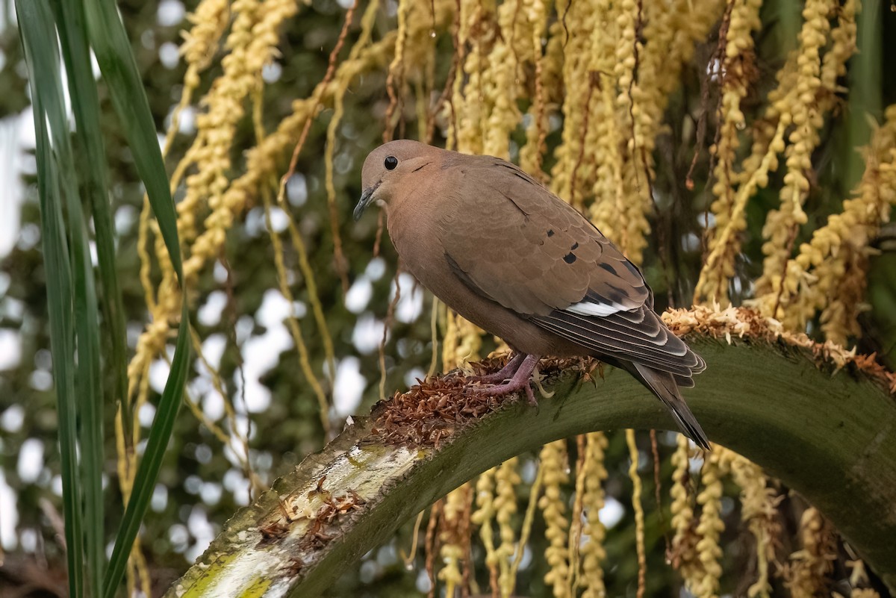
The width across the brown dove at (523, 269) works out to 11.6 centimetres.
The physical length of the brown dove at (523, 269) comes to roughly 26.0 centimetres.
The estimated depth of the brown dove at (523, 269) from the camera is 90.8 centimetres.
